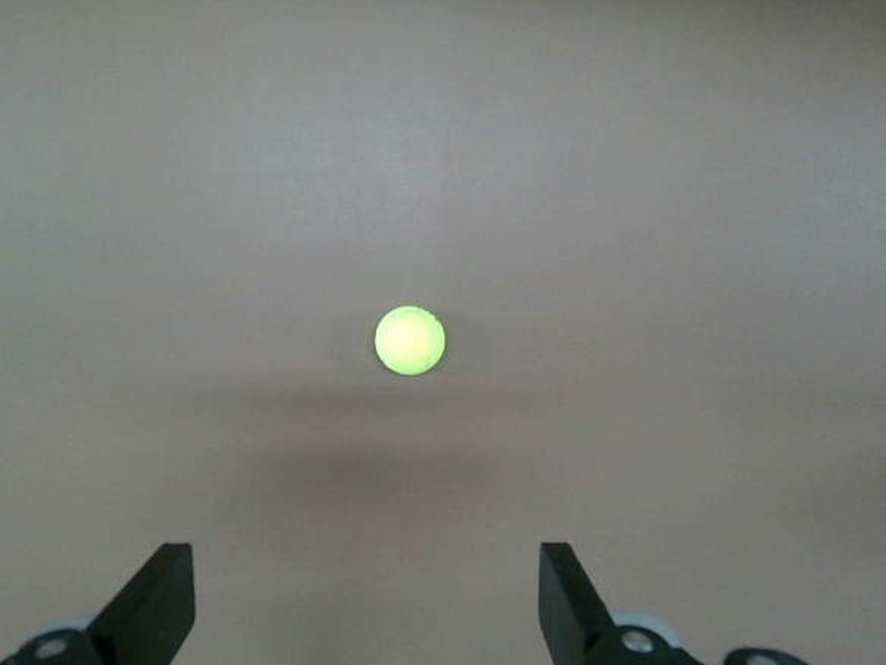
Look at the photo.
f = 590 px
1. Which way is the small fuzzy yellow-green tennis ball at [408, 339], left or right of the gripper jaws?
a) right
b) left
a
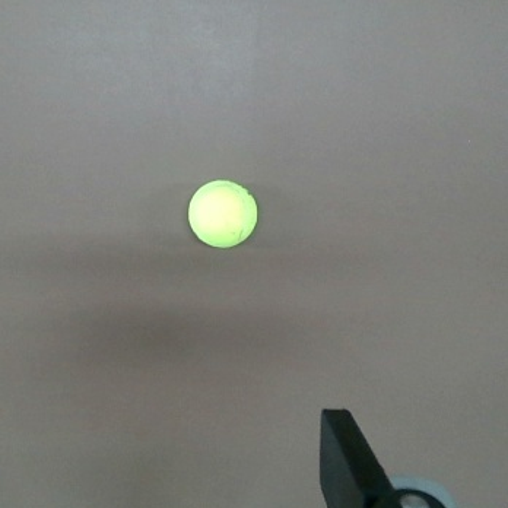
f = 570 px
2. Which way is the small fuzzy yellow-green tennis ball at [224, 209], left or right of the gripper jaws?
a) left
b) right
b
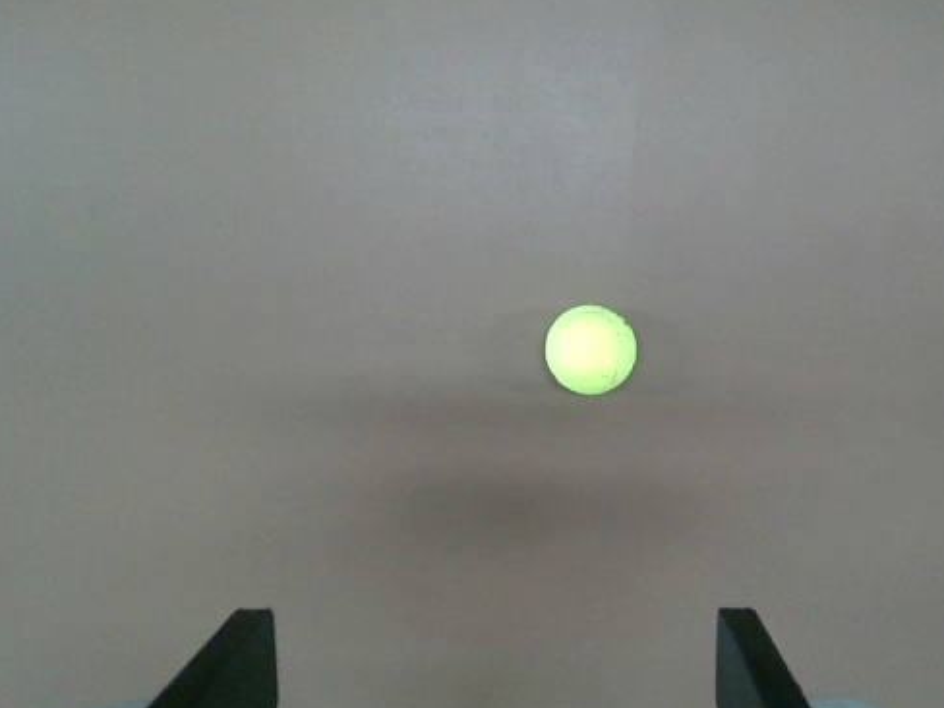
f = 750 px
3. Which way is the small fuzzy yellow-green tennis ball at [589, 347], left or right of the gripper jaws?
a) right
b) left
a
